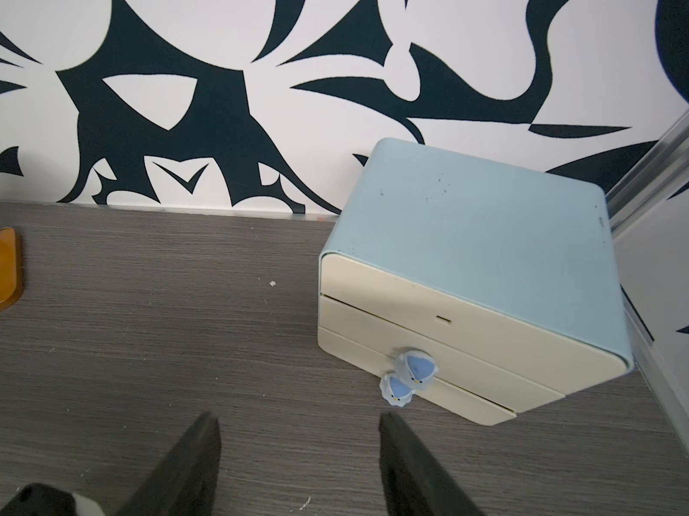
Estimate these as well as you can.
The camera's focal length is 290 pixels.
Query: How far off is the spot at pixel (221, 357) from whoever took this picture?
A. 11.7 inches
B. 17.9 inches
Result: A
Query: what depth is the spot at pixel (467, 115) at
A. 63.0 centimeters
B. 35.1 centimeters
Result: B
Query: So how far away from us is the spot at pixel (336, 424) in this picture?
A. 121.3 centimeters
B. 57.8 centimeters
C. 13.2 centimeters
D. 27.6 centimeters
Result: D
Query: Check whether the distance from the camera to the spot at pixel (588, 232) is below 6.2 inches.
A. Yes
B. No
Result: B
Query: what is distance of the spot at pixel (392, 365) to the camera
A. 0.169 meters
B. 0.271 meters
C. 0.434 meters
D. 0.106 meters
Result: B
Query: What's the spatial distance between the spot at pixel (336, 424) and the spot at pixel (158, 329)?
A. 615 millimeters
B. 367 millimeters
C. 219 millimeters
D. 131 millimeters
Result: C
